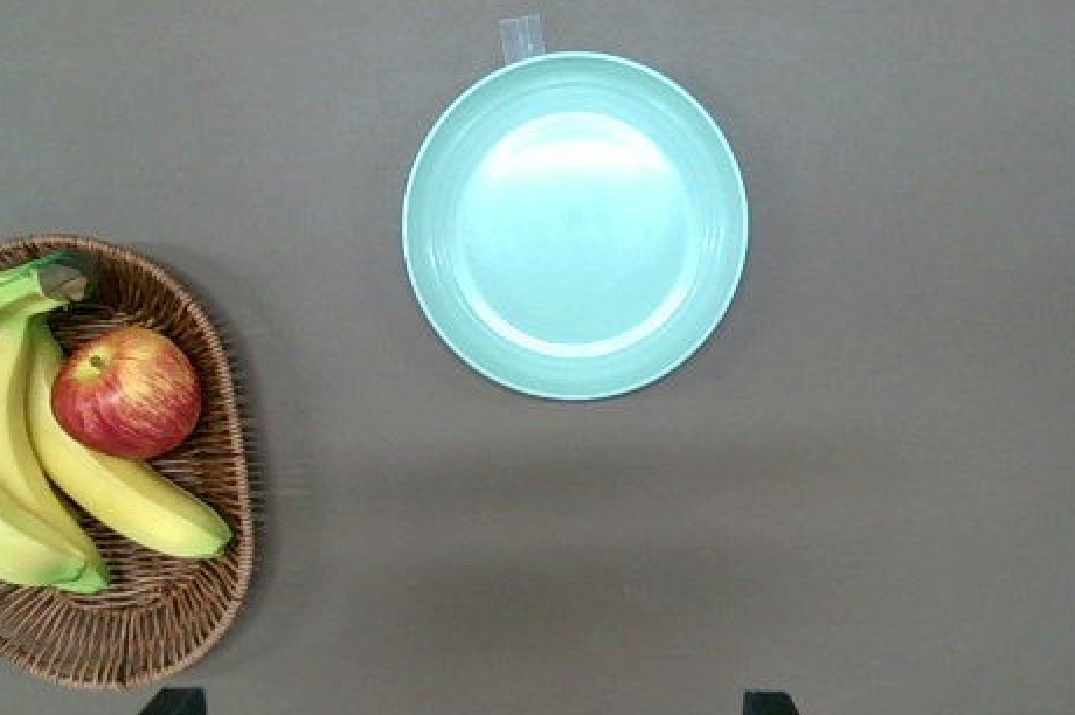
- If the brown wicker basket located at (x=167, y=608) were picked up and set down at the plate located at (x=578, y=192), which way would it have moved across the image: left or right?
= right
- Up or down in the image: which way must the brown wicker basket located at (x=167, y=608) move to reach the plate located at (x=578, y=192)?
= up
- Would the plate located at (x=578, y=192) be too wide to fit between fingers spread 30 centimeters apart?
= nope
